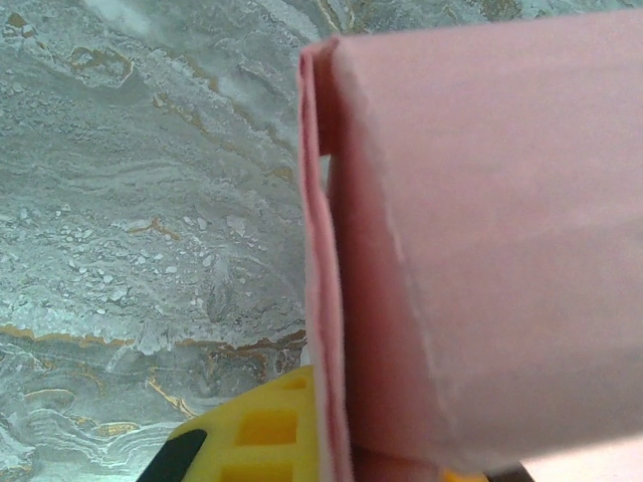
Give the 3D distance separating point (213, 83) and point (285, 93). (Unit: inches) -> My estimate is 1.4 inches.
I need to know: is point (285, 93) nearer the camera than point (126, 122) is? (Y/N) -> N
How much distance separates the camera from point (131, 389) in inches? -> Roughly 6.5 inches from the viewpoint.
